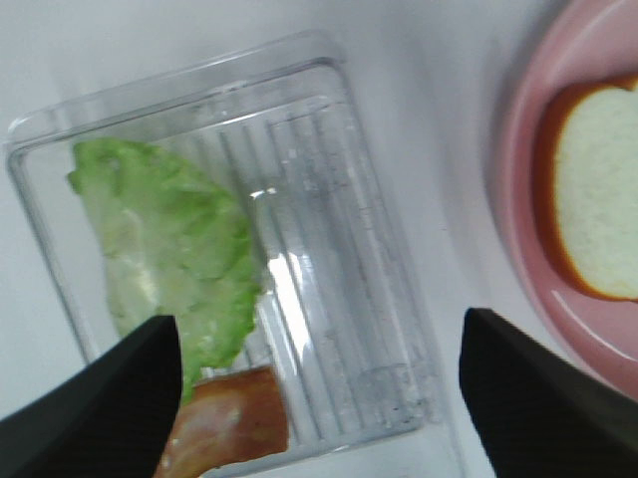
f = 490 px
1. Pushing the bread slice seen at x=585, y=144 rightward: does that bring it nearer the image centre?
No
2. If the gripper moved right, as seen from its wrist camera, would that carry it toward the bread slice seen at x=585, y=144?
Yes
